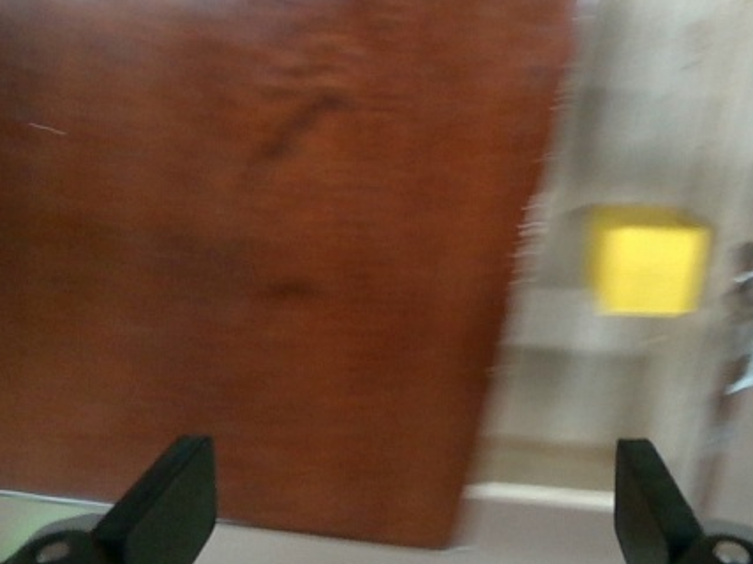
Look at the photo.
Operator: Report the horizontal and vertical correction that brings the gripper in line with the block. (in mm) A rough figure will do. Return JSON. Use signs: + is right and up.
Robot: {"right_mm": 121, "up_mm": 16}
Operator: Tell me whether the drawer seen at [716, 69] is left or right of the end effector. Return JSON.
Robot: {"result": "right"}
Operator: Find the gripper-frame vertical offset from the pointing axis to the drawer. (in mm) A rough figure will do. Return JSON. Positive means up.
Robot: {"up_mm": 127}
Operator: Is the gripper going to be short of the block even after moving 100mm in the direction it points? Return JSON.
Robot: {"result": true}
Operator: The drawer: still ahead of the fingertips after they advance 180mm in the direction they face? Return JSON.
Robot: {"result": true}
